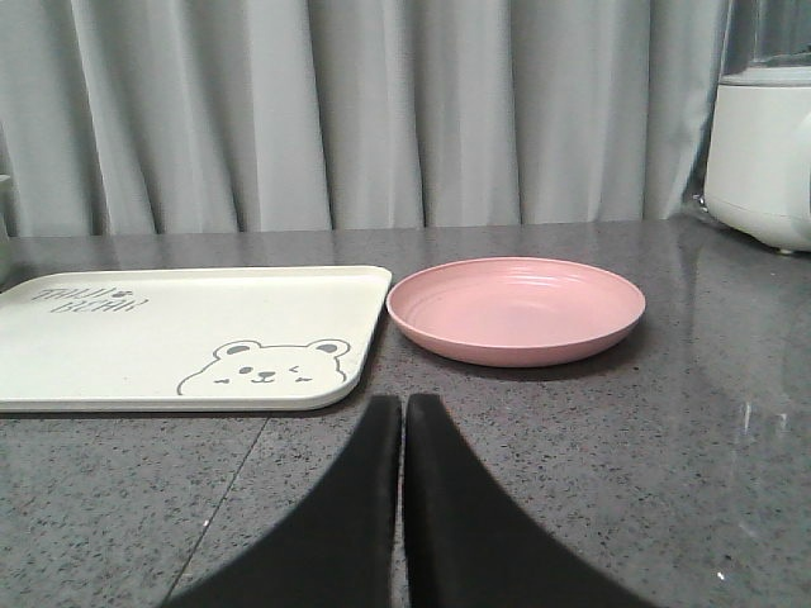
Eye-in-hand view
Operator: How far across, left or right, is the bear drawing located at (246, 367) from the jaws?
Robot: 11.2 centimetres left
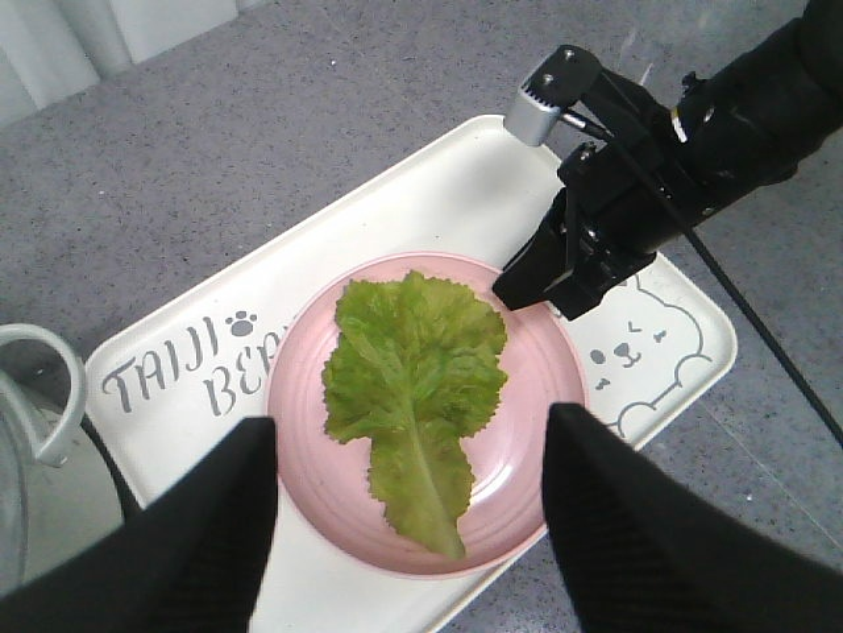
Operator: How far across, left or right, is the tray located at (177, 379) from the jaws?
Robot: 14.8 centimetres left
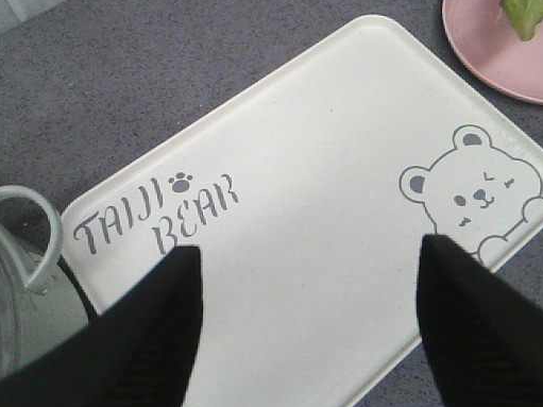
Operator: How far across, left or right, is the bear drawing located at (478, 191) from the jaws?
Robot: 15.6 centimetres right
